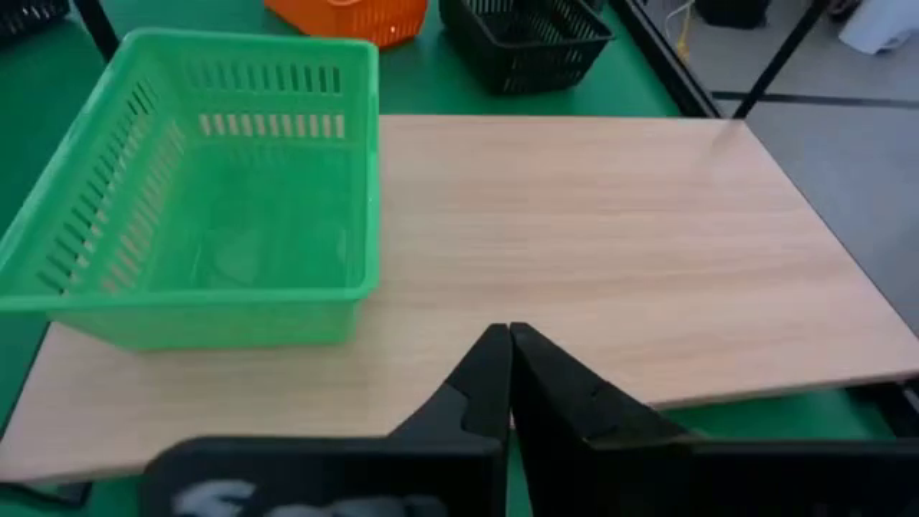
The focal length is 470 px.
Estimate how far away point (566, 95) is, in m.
0.41
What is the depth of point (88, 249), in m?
0.17
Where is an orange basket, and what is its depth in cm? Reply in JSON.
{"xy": [381, 22], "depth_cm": 38.4}
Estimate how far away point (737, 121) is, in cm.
34.3
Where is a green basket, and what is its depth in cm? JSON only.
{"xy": [193, 237], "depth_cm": 22.5}
